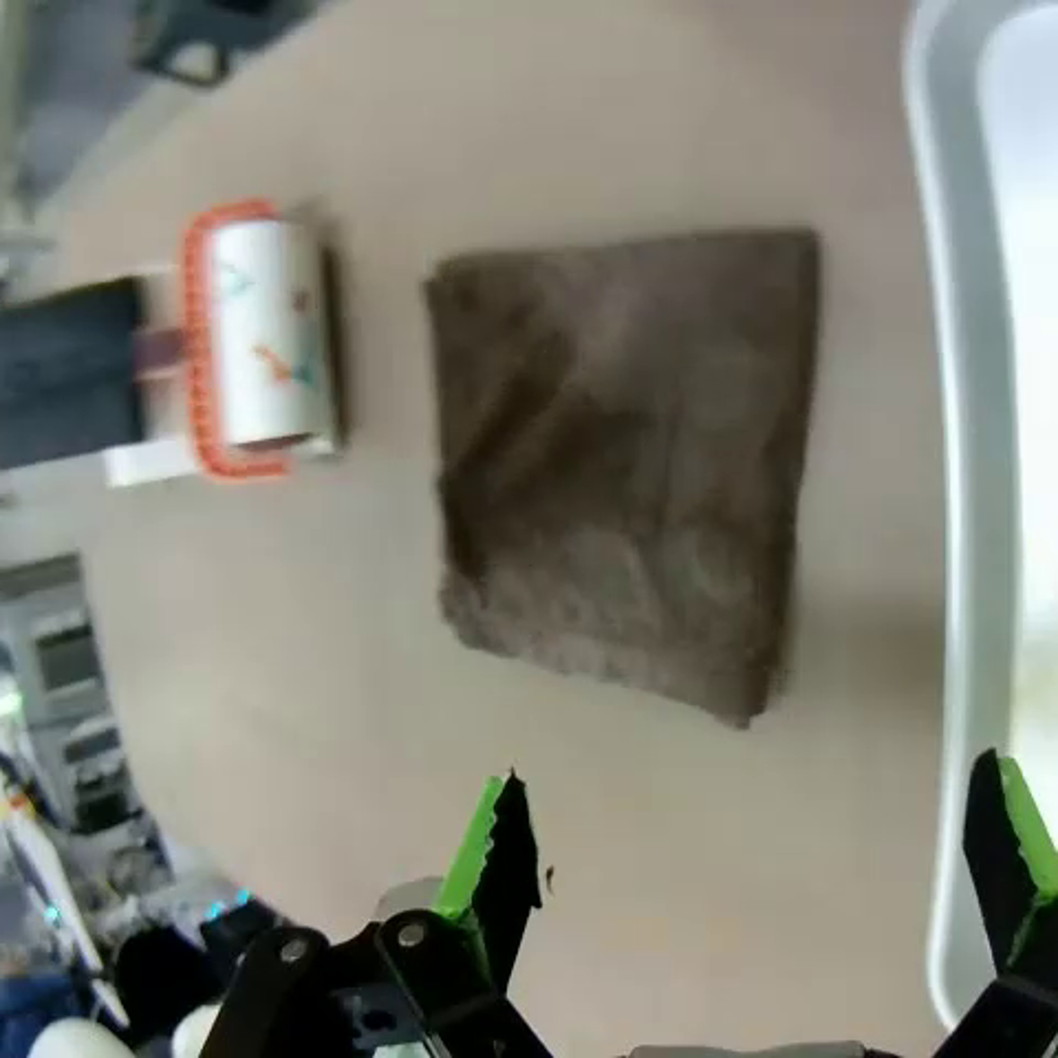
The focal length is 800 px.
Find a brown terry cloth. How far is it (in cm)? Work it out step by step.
Pixel: (627, 384)
Edges: (623, 245), (623, 682)
Span in pixels = 682 - 245 = 437 px
True span ≈ 15.1 cm
Distance = focal length × true span / span in pixels = 800 × 15.1 / 437 = 27.6 cm
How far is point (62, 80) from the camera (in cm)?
246.2
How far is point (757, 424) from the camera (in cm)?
24.1
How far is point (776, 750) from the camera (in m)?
0.27
